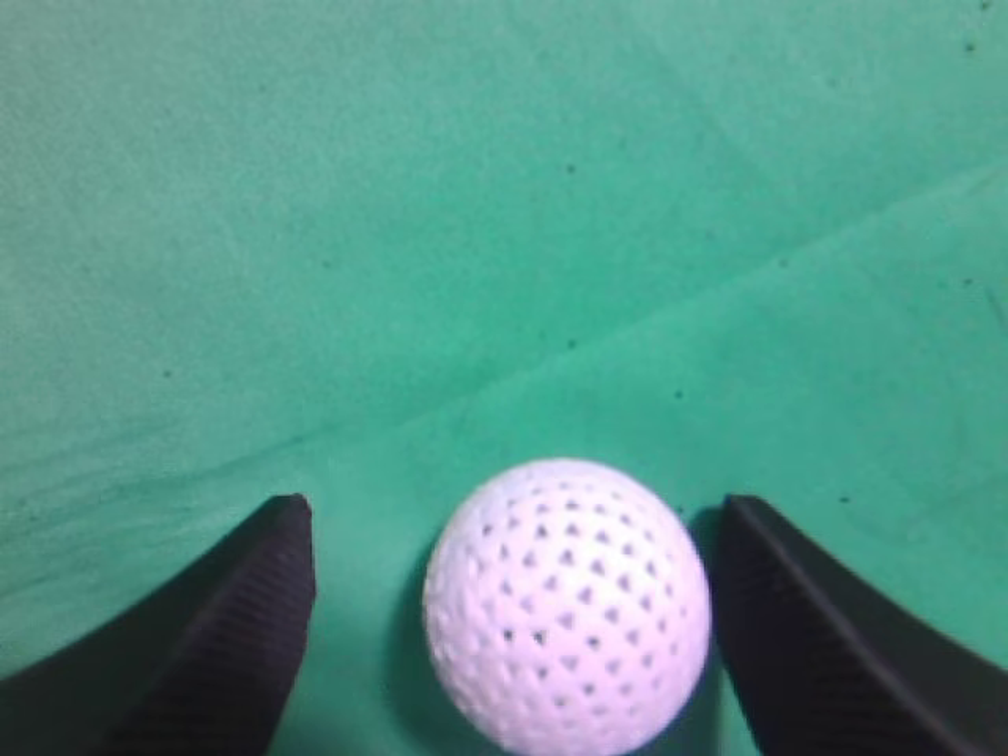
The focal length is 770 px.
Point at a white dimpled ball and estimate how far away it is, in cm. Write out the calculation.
Position in the image: (569, 597)
Opposite edges: (424, 607), (709, 607)
Size in pixels = 709 - 424 = 285 px
Real size ≈ 3.8 cm
Depth = focal length * real size / size in pixels = 770 * 3.8 / 285 = 10.3 cm
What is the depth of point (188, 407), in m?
0.136
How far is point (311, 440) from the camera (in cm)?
13.6
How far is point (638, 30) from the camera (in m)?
0.123
